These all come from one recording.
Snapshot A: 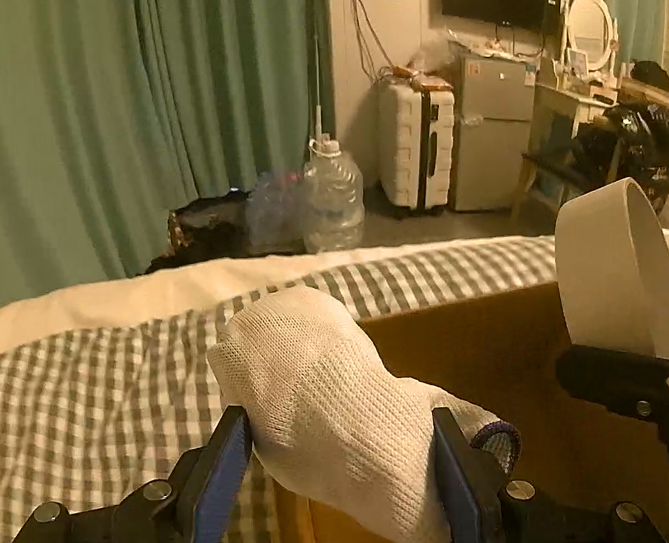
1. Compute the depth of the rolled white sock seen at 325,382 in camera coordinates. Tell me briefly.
About 10.7 cm.
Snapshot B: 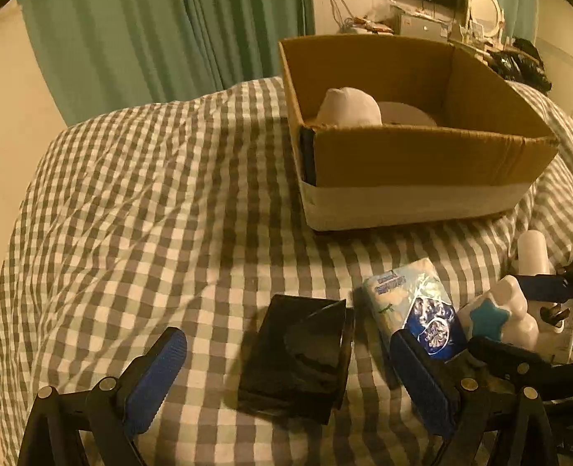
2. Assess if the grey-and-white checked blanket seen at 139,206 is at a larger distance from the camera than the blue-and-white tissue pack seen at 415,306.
yes
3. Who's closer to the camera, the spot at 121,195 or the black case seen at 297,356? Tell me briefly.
Closer: the black case seen at 297,356
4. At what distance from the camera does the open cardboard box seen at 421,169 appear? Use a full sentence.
The camera is 12.7 cm from the open cardboard box seen at 421,169.
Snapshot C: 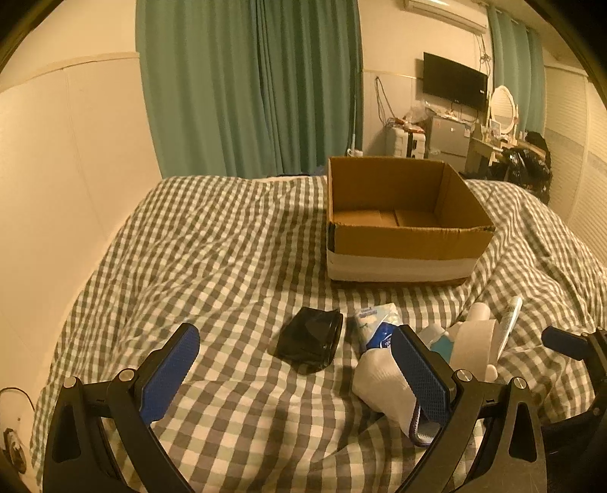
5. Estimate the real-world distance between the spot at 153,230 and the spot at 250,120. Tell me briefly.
Somewhere around 95.9 cm.
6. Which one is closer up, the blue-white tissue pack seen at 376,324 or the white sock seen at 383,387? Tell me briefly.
Looks like the white sock.
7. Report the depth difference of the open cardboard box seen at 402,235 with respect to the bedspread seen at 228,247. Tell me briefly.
My estimate is -10.1 cm.
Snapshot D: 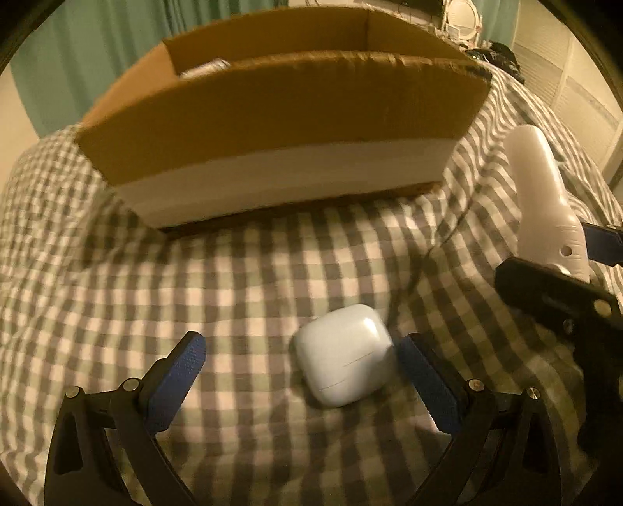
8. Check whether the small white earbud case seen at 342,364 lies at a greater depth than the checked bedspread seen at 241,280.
no
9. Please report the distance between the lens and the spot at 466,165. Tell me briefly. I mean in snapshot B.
12.2 cm.
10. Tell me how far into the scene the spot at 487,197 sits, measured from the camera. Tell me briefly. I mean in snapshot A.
Approximately 181.4 cm.
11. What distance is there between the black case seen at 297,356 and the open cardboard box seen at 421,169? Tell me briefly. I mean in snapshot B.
I get 12.0 cm.
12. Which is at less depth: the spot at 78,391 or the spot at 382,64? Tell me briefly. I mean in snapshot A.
The spot at 78,391, it seems.
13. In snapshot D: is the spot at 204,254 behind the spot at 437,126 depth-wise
yes
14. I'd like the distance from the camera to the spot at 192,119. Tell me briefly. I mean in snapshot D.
Somewhere near 6.0 cm.
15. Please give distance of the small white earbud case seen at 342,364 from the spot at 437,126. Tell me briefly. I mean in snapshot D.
About 10.9 cm apart.
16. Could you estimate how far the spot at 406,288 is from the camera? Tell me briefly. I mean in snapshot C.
The depth is 30.0 cm.
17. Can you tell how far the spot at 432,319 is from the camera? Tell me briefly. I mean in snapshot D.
10.9 cm or so.
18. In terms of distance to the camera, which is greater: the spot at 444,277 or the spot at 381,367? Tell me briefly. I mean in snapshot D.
The spot at 444,277, I'd say.
